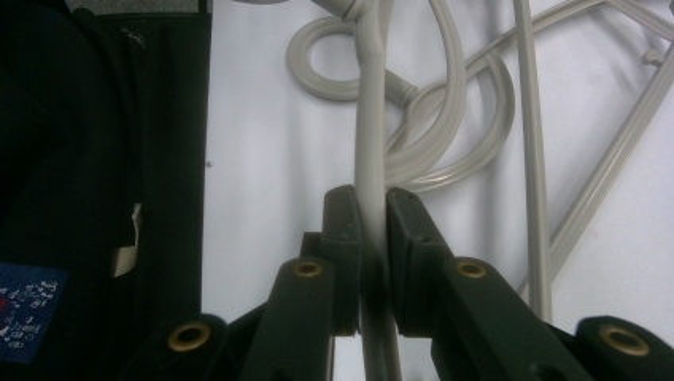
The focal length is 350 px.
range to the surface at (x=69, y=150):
0.21 m
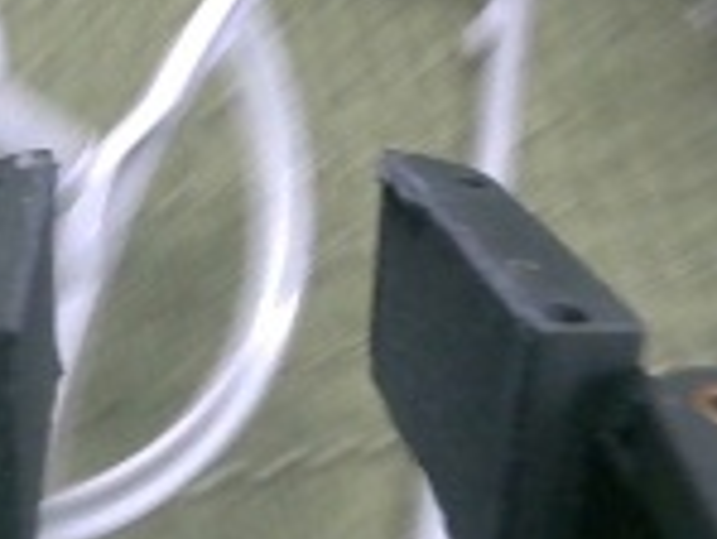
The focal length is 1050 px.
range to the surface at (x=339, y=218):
0.27 m
